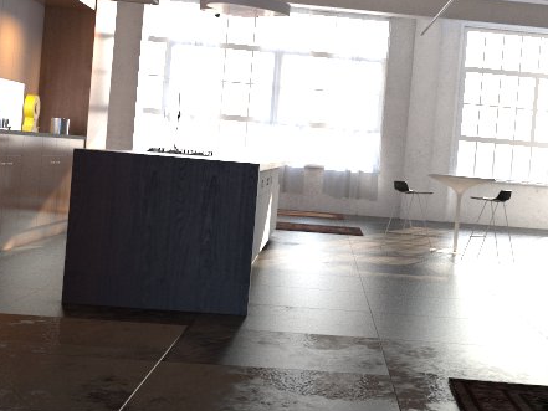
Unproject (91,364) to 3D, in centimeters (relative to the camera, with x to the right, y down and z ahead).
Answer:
(-82, 73, 523)

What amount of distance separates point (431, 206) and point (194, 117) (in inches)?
185

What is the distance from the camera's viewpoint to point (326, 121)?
20.8m

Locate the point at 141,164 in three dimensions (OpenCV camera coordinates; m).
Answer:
(-0.81, -0.26, 7.03)

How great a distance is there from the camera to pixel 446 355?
6006mm

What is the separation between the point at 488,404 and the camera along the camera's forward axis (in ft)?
15.5

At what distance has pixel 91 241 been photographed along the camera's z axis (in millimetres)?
7069

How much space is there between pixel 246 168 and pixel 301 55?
45.5 feet

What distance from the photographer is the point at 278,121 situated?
67.9 feet

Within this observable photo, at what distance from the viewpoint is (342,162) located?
67.2ft

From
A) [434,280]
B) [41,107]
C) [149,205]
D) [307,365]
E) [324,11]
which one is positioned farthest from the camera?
[324,11]

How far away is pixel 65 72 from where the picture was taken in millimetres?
12564

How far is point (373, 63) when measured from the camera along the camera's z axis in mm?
20527

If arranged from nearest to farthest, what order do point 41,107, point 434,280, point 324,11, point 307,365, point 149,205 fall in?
1. point 307,365
2. point 149,205
3. point 434,280
4. point 41,107
5. point 324,11

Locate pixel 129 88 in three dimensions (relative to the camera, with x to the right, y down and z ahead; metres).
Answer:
(-2.25, -1.86, 17.94)

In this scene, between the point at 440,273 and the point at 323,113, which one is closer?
the point at 440,273

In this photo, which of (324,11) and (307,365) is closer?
(307,365)

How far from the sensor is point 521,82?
20740 millimetres

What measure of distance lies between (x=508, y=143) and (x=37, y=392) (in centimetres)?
1718

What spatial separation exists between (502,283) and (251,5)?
14.8 ft

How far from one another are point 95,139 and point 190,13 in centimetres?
816

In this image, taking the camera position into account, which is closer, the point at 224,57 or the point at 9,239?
the point at 9,239

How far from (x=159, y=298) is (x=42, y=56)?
20.4 ft
